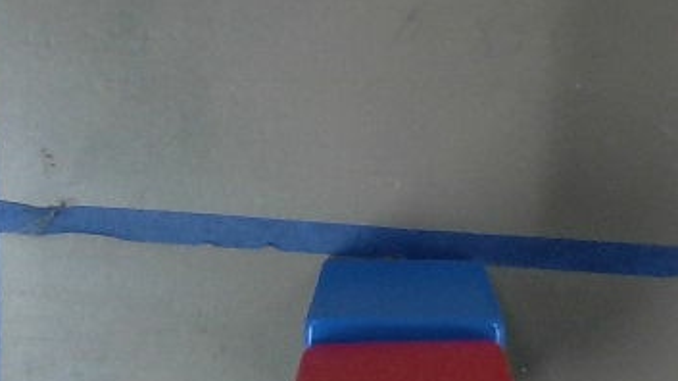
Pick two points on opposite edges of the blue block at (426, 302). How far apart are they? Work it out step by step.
True size ≈ 4.8 cm
Edge pixels: (312, 302), (496, 302)
Size in the image = 496 - 312 = 184 px
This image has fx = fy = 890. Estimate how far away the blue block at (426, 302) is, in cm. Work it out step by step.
Distance = focal length × true size / size in the image = 890 × 4.8 / 184 = 23.2 cm
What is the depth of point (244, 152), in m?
0.258
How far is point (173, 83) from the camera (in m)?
0.254
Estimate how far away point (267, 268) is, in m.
0.265
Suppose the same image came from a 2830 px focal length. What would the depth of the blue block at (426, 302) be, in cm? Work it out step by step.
Distance = focal length × true size / size in the image = 2830 × 4.8 / 184 = 73.8 cm
